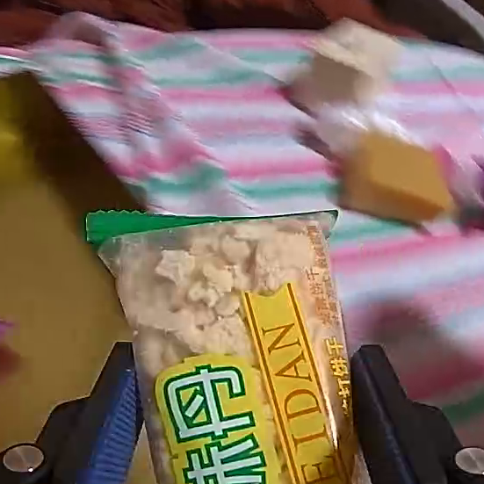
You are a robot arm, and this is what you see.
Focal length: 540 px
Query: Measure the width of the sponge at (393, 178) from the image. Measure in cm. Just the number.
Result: 7.9
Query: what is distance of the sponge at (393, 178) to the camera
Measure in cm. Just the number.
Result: 34.6
